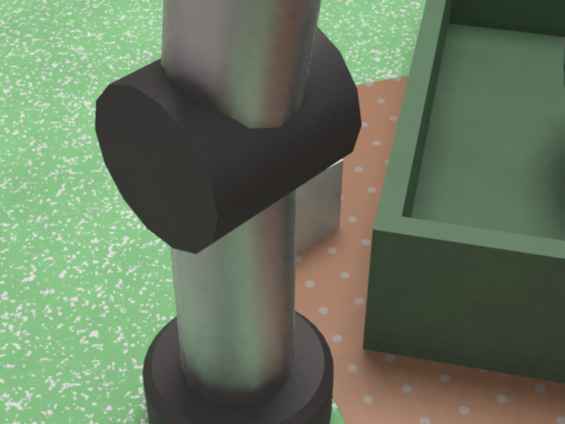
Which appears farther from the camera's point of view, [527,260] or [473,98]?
[473,98]

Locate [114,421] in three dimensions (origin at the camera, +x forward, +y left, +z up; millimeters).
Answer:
(439, 72, -90)

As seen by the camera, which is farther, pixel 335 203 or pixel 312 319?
pixel 335 203

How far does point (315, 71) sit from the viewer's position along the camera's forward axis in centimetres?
32.5

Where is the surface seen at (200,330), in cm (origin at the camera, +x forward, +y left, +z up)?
(37.7, 3.0, -4.4)

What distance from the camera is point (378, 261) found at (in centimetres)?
43.1

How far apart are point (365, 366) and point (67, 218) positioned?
0.181 metres

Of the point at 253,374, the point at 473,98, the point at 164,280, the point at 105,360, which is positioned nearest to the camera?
the point at 253,374

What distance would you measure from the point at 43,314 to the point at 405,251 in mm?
179

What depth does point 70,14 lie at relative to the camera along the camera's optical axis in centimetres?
69.0

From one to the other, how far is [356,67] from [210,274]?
31.8 cm

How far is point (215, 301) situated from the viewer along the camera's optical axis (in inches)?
14.33

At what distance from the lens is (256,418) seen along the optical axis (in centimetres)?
39.7

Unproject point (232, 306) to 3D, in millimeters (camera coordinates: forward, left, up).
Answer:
(364, 18, -34)

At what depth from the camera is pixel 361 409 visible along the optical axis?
44.3 cm

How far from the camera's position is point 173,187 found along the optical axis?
1.044 feet

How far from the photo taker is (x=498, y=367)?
17.99 inches

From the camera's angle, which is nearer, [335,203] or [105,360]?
[105,360]

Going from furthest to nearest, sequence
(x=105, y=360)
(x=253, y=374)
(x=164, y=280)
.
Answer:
(x=164, y=280)
(x=105, y=360)
(x=253, y=374)

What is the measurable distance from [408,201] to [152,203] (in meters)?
0.171

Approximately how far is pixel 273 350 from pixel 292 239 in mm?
51

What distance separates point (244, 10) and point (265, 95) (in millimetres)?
32

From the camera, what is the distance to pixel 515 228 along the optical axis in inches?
20.72
